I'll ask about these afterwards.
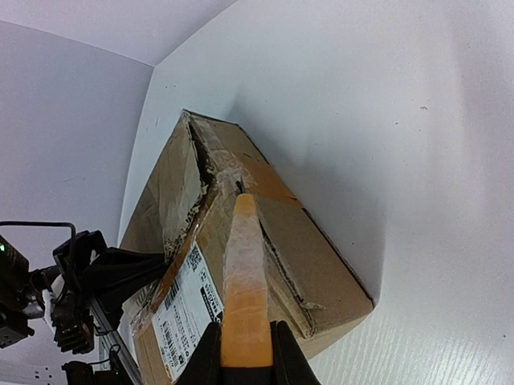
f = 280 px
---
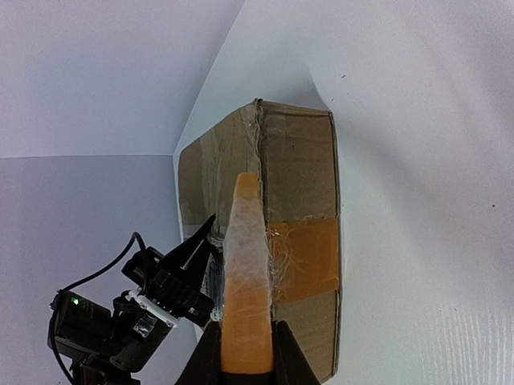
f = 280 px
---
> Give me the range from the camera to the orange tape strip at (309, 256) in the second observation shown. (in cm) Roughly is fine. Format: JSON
{"value_cm": 20}
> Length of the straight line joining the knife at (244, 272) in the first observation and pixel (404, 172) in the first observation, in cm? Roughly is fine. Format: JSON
{"value_cm": 13}
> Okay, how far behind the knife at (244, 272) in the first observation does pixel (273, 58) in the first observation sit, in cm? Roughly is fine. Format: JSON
{"value_cm": 20}
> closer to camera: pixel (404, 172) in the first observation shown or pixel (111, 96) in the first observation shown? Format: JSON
{"value": "pixel (404, 172) in the first observation shown"}
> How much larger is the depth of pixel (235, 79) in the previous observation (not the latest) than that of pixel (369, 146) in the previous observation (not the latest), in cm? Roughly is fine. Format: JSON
{"value_cm": 15}
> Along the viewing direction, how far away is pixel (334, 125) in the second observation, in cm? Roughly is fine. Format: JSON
{"value_cm": 22}
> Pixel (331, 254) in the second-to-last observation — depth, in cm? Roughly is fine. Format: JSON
{"value_cm": 19}
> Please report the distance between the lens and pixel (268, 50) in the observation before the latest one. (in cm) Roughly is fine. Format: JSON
{"value_cm": 30}
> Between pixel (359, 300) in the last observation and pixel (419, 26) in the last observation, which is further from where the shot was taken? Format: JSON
{"value": "pixel (359, 300) in the last observation"}
